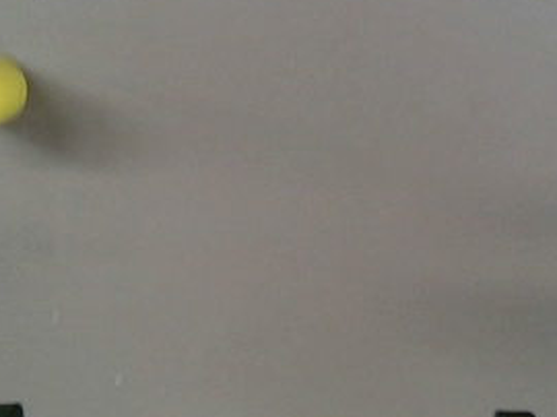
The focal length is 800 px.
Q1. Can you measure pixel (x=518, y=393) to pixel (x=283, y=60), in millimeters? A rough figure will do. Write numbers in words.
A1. three hundred ten millimetres

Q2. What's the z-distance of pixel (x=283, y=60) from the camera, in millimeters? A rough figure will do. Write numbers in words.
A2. five hundred fifty-one millimetres

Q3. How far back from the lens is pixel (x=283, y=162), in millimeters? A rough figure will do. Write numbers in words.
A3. five hundred seventy-one millimetres

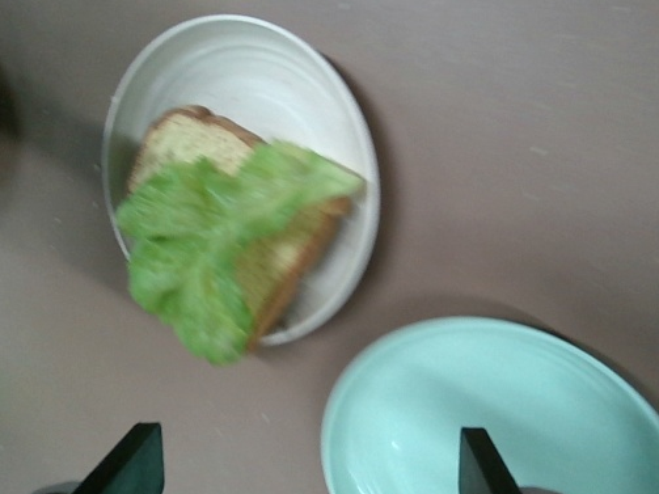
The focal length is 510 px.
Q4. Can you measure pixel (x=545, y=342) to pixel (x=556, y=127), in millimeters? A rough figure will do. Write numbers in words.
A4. one hundred nine millimetres

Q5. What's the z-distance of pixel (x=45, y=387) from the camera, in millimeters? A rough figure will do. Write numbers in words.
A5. four hundred seventy-two millimetres

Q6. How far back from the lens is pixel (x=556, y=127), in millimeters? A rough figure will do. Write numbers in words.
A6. two hundred fifty-one millimetres

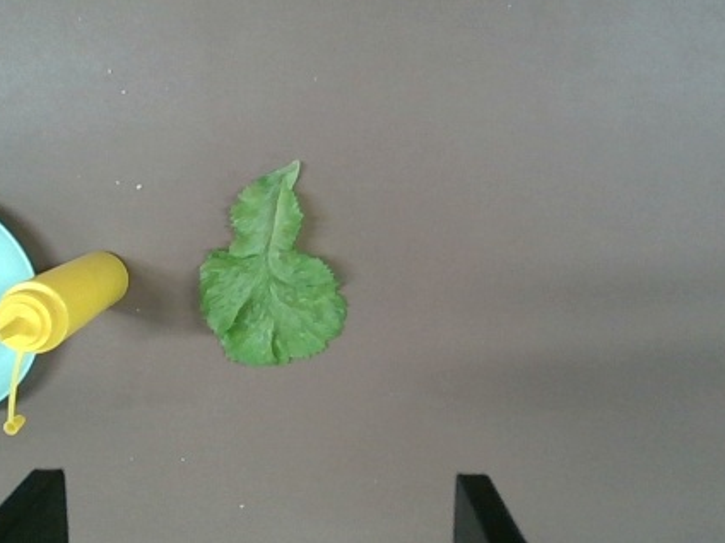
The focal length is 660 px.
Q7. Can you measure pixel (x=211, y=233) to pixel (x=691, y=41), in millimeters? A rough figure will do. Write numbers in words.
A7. four hundred eight millimetres

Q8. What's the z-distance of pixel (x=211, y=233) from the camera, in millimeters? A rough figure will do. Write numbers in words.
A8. five hundred forty-one millimetres

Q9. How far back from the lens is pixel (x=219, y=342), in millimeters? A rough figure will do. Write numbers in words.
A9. five hundred fifty-nine millimetres

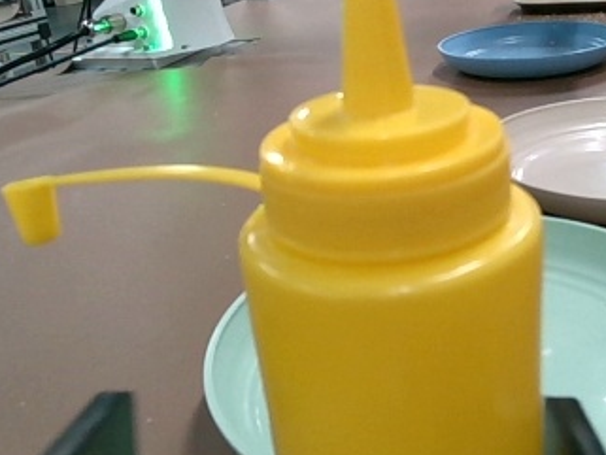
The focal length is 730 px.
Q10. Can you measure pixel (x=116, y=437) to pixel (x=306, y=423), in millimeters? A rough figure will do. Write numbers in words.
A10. sixty-three millimetres

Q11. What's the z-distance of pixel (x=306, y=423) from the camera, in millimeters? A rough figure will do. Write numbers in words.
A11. one hundred two millimetres

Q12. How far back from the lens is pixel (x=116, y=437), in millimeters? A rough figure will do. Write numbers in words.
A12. one hundred fifty-one millimetres

